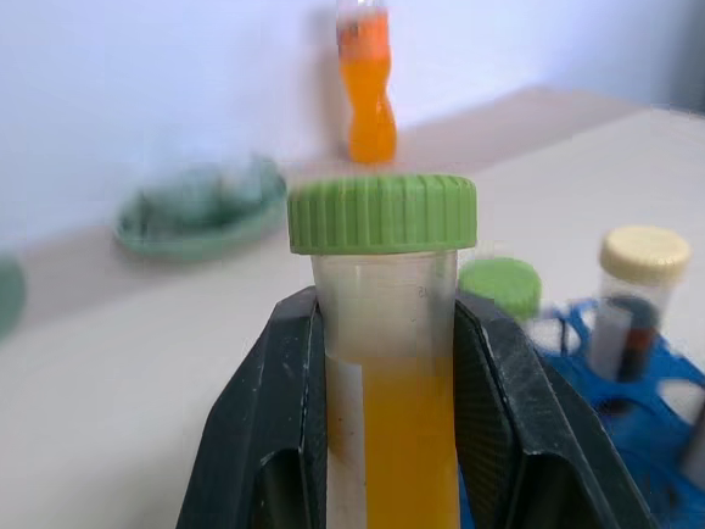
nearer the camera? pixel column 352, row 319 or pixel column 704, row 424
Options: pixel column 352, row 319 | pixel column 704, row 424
pixel column 352, row 319
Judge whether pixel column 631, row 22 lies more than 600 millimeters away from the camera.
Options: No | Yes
Yes
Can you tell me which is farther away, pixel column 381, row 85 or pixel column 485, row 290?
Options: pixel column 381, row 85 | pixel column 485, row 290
pixel column 381, row 85
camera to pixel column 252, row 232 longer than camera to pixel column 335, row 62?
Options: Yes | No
No
